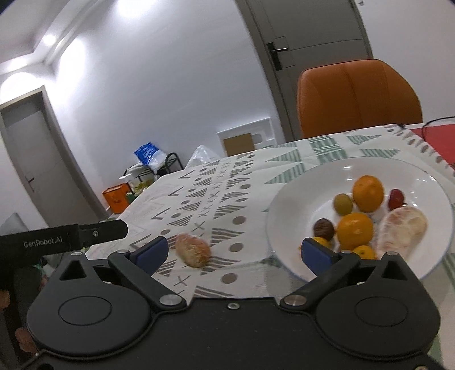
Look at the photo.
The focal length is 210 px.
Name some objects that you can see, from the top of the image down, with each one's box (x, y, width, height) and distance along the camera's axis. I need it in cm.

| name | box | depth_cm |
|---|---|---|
| gray door | [238, 0, 133, 141] | 122.2 |
| brown leather chair | [297, 59, 126, 79] | 60.9 |
| blue plastic bag | [135, 142, 32, 30] | 188.4 |
| white plastic bag | [185, 145, 36, 24] | 170.4 |
| white plate | [266, 157, 188, 124] | 24.1 |
| orange fruit | [353, 175, 31, 38] | 20.0 |
| orange box | [103, 183, 28, 31] | 229.9 |
| red date | [388, 189, 16, 22] | 18.6 |
| green olive | [333, 194, 20, 22] | 21.9 |
| peeled citrus segment | [375, 206, 53, 53] | 15.4 |
| orange fruit | [337, 213, 37, 37] | 17.0 |
| dark brown round fruit | [313, 218, 22, 24] | 19.9 |
| orange fruit | [352, 245, 24, 15] | 15.0 |

